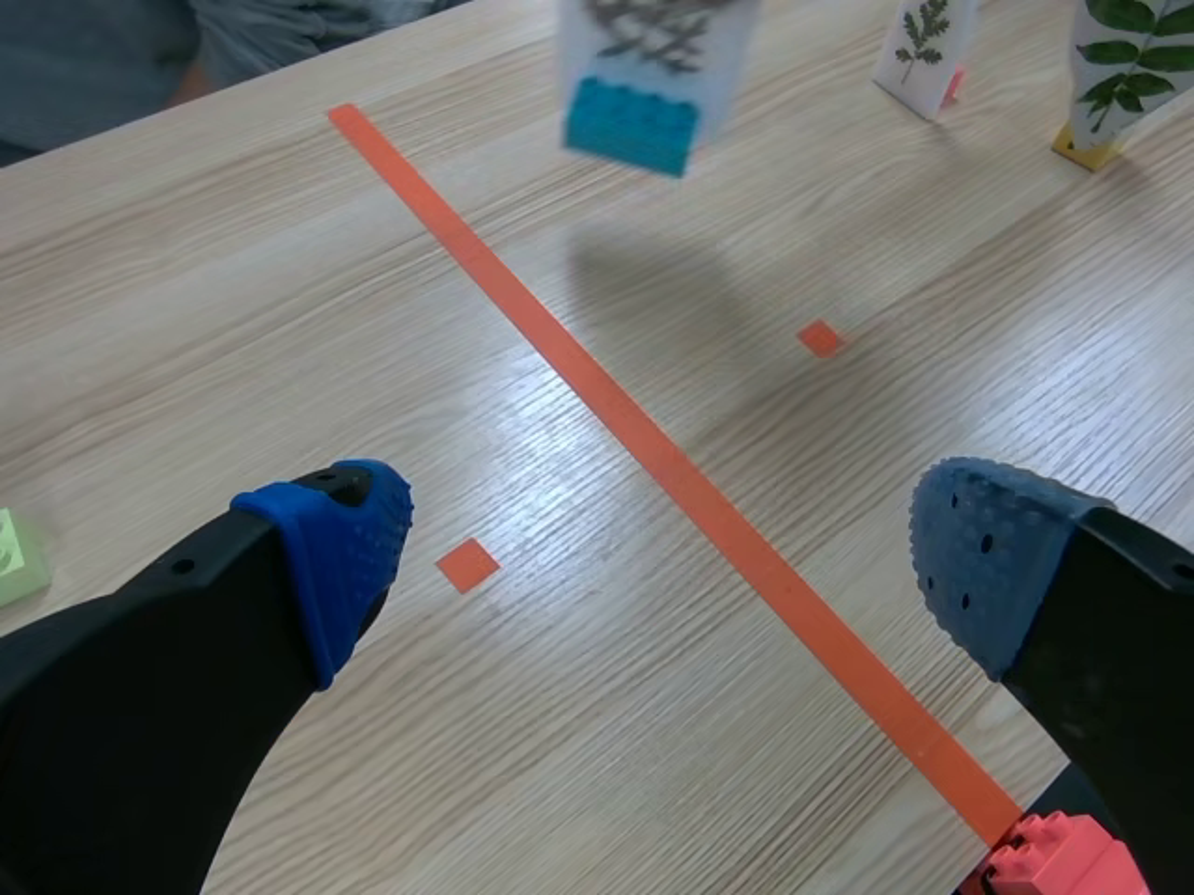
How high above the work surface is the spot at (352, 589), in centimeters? 20.1 cm
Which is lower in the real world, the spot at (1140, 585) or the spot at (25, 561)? the spot at (25, 561)
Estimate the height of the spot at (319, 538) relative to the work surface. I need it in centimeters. 21.2 cm
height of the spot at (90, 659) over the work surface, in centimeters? 23.4 cm
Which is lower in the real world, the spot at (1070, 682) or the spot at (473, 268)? the spot at (473, 268)
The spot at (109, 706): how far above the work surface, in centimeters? 22.9 cm
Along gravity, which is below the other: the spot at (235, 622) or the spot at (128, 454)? the spot at (128, 454)
